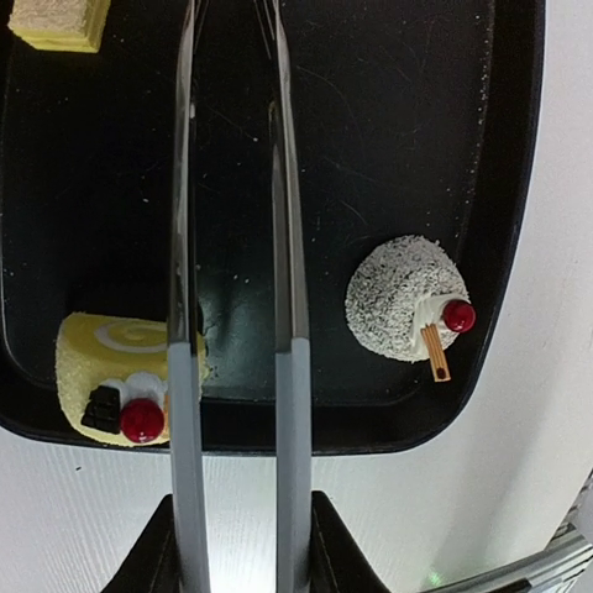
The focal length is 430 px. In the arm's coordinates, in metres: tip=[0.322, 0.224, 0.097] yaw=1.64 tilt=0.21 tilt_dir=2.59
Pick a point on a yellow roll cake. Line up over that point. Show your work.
Yellow roll cake: pixel (115, 372)
Spot straight below the gripper: (217, 351)
Offset right in the image ≈ -0.037 m
Offset up in the image ≈ 0.015 m (measured parallel to the ground, though from here the point appears below the landing spot)
Image right, in the arm's axes = (cos(yaw), sin(yaw)) = (cos(1.64), sin(1.64)) = (-0.069, 0.998)
Image up, in the arm's axes = (-sin(yaw), cos(yaw)) = (-0.998, -0.069)
Move = offset right × image right + offset up × image up = -0.037 × (-0.069, 0.998) + 0.015 × (-0.998, -0.069) = (-0.012, -0.038) m
Target = tip + move = (0.322, 0.224) + (-0.012, -0.038) = (0.310, 0.186) m
Distance to move = √((-0.012)² + (-0.038)²) = 0.040 m
Lined up already (within 0.02 m)? 0.040 ≥ 0.02, so no
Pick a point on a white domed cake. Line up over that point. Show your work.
White domed cake: pixel (402, 298)
Spot straight below the gripper: (217, 351)
Offset right in the image ≈ 0.072 m
Offset up in the image ≈ 0.029 m
Image right, in the arm's axes = (cos(yaw), sin(yaw)) = (cos(1.64), sin(1.64)) = (-0.069, 0.998)
Image up, in the arm's axes = (-sin(yaw), cos(yaw)) = (-0.998, -0.069)
Move = offset right × image right + offset up × image up = 0.072 × (-0.069, 0.998) + 0.029 × (-0.998, -0.069) = (-0.034, 0.070) m
Target = tip + move = (0.322, 0.224) + (-0.034, 0.070) = (0.288, 0.294) m
Distance to move = √((-0.034)² + 0.070²) = 0.078 m
Lined up already (within 0.02 m)? 0.078 ≥ 0.02, so no
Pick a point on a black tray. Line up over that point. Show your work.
Black tray: pixel (393, 111)
Spot straight below the gripper: (217, 351)
Offset right in the image ≈ 0.078 m
Offset up in the image ≈ 0.105 m
Image right, in the arm's axes = (cos(yaw), sin(yaw)) = (cos(1.64), sin(1.64)) = (-0.069, 0.998)
Image up, in the arm's axes = (-sin(yaw), cos(yaw)) = (-0.998, -0.069)
Move = offset right × image right + offset up × image up = 0.078 × (-0.069, 0.998) + 0.105 × (-0.998, -0.069) = (-0.110, 0.071) m
Target = tip + move = (0.322, 0.224) + (-0.110, 0.071) = (0.212, 0.295) m
Distance to move = √((-0.110)² + 0.071²) = 0.131 m
Lined up already (within 0.02 m)? 0.131 ≥ 0.02, so no
